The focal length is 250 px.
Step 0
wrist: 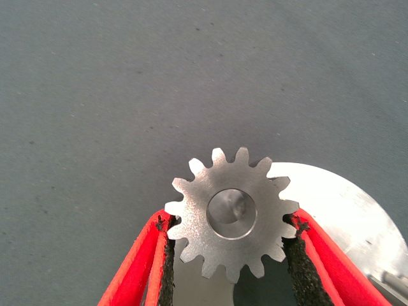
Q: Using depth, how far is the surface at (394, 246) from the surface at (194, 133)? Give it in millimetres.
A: It's about 120 millimetres.
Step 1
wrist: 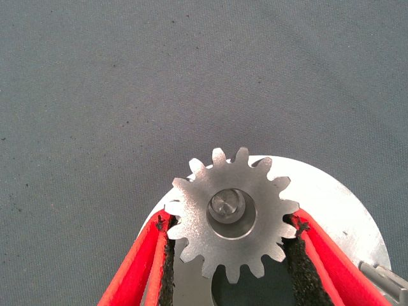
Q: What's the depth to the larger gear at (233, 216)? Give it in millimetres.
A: About 81 millimetres.
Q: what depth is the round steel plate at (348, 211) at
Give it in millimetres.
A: It's 128 millimetres away.
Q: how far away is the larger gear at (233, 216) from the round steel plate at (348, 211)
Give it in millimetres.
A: About 82 millimetres, straight-line.
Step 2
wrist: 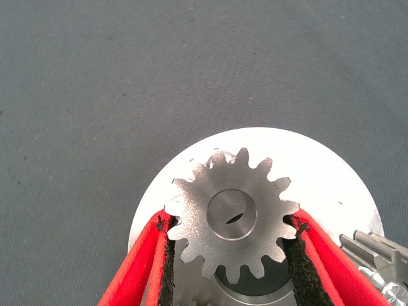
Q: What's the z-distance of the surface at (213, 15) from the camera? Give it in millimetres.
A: Somewhere near 136 millimetres.
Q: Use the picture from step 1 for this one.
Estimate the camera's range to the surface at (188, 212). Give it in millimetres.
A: About 74 millimetres.
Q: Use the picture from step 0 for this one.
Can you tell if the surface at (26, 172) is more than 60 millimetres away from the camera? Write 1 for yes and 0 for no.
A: 1
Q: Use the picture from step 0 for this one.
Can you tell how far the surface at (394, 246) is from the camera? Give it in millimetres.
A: Looks like 125 millimetres.
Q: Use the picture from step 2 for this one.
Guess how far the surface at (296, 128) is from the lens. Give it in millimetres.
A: That's 137 millimetres.
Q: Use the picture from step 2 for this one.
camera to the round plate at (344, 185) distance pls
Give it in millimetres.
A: 132 millimetres, roughly.
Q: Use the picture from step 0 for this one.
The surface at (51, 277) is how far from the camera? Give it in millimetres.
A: It's about 134 millimetres away.
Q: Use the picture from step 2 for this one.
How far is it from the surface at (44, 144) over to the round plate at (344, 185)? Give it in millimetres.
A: Roughly 166 millimetres in a straight line.
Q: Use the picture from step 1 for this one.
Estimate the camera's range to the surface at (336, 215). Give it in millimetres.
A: Roughly 128 millimetres from the viewpoint.
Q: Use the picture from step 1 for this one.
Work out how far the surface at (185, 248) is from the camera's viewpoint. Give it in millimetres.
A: Roughly 73 millimetres.
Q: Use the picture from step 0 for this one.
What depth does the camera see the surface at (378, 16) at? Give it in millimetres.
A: Roughly 136 millimetres.
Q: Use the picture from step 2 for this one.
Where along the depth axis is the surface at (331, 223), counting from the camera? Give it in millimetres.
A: The surface at (331, 223) sits about 129 millimetres away.
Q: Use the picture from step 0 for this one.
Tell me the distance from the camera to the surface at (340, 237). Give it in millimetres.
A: Depth: 126 millimetres.
